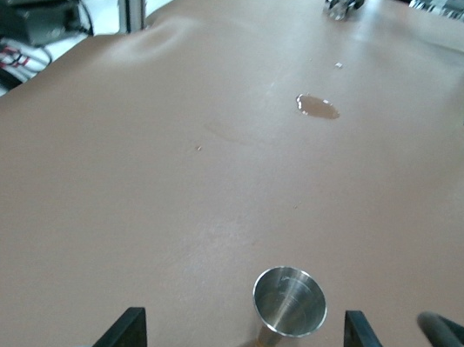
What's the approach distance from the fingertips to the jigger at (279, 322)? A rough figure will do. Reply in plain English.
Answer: Depth-wise, along the approach, the jigger at (279, 322) lies in front of the fingers by 6 cm.
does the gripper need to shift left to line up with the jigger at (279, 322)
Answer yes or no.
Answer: No.
